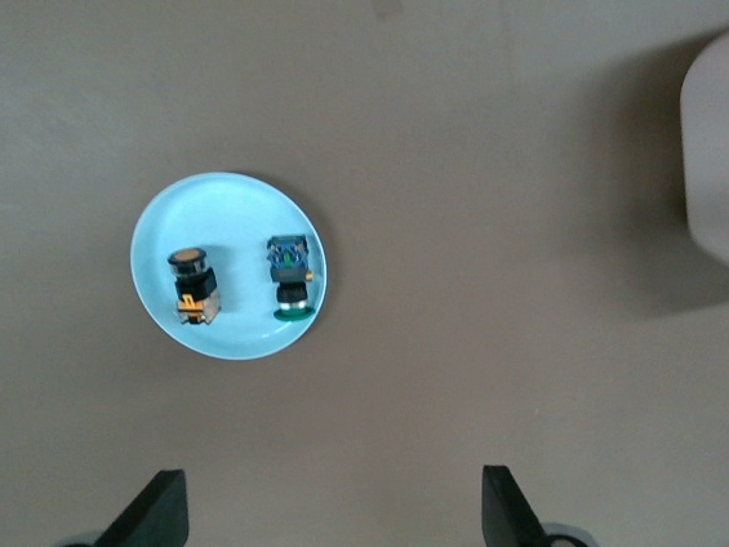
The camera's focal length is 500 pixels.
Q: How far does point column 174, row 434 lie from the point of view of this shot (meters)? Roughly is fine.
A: ~0.55 m.
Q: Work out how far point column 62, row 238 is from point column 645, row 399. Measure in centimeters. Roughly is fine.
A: ~62 cm.
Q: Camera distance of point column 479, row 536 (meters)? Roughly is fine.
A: ~0.59 m.
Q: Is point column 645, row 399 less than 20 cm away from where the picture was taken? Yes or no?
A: No.
